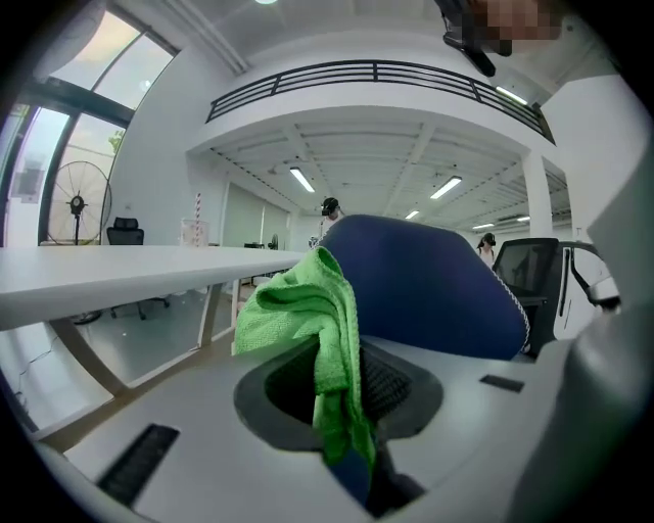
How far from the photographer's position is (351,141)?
2207 mm

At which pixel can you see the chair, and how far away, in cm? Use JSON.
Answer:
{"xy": [430, 297], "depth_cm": 18.8}

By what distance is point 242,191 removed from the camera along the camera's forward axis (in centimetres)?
364.6

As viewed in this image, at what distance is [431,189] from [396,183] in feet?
3.16

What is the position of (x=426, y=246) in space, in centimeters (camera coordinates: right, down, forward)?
(15.4, -2.4, 22.3)

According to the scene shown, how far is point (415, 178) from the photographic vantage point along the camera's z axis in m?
3.05

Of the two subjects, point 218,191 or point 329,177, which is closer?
point 218,191

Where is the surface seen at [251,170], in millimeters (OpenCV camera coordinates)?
(-1959, -2298, 3309)

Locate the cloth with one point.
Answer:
(306, 305)

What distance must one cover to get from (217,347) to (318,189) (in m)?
4.66

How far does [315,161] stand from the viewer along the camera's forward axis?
2.94m

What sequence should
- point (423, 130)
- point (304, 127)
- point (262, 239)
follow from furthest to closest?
point (262, 239), point (304, 127), point (423, 130)

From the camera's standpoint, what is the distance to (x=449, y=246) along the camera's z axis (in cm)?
22.9

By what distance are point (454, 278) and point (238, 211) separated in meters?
4.51

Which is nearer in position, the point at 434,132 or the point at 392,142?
the point at 434,132

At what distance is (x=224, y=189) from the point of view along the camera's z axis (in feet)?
9.92

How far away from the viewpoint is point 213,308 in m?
0.42

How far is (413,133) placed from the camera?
1739 mm

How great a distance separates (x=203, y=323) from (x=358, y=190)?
4.68 metres
